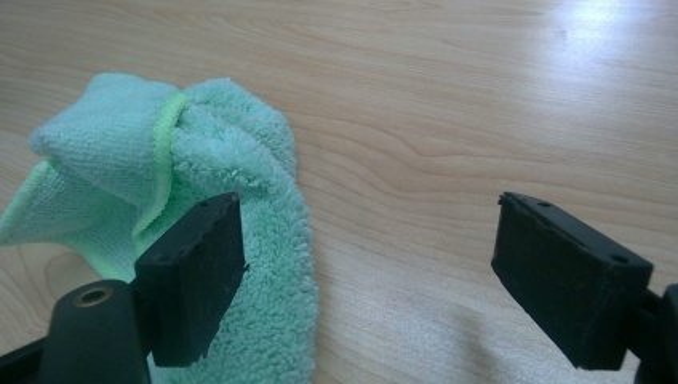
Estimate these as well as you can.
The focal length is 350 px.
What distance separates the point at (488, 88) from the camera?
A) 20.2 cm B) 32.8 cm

A

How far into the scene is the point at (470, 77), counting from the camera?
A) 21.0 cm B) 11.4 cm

A

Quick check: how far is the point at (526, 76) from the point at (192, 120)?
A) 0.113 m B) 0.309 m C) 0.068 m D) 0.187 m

D

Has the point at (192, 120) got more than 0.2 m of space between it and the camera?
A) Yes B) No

B

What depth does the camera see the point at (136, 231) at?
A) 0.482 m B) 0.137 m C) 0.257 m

B

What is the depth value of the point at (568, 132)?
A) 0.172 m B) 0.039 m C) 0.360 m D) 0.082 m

A

